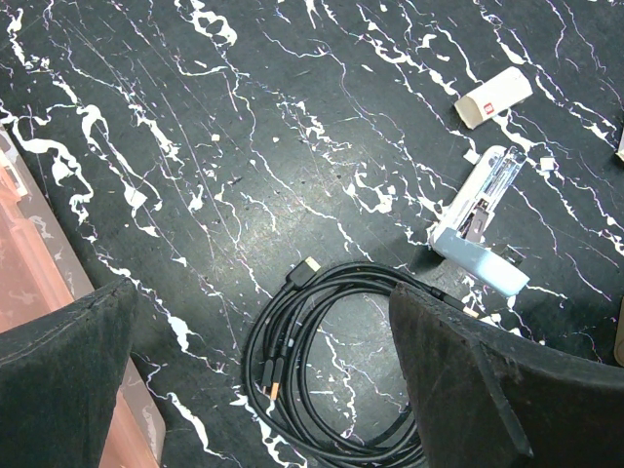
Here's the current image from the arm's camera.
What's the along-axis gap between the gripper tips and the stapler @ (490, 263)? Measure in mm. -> 54 mm along the approach axis.
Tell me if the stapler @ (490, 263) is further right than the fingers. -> yep
